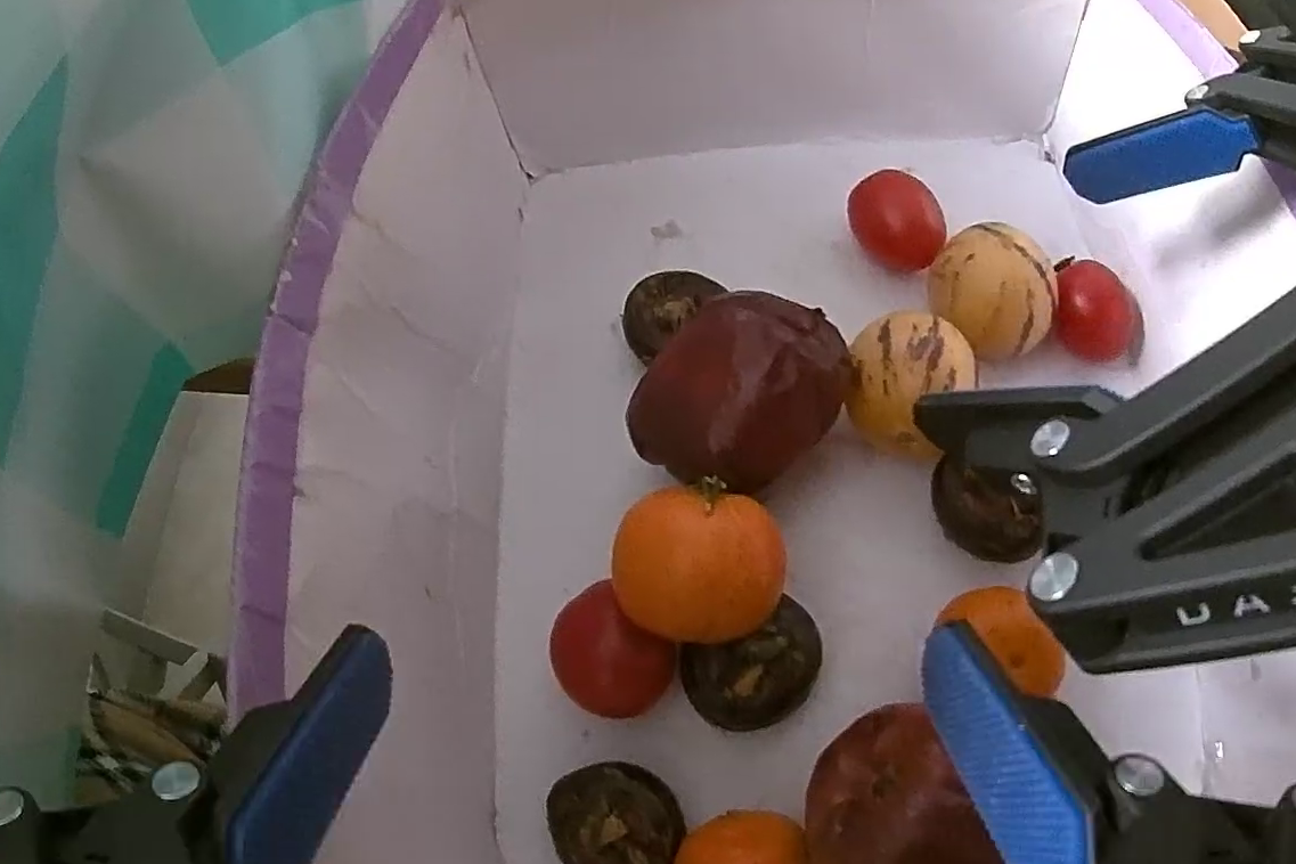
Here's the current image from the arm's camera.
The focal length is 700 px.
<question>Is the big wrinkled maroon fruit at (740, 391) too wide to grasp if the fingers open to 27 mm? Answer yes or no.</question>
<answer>yes</answer>
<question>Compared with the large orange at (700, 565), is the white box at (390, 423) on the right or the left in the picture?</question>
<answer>left</answer>
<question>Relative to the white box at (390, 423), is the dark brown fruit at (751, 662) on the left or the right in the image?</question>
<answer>right</answer>
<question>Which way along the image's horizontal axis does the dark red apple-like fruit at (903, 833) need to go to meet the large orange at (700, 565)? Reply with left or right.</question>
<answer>left</answer>
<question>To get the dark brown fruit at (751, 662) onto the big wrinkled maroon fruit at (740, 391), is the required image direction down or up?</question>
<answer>up</answer>
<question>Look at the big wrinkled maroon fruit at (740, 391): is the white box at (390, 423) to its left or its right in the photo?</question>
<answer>left</answer>
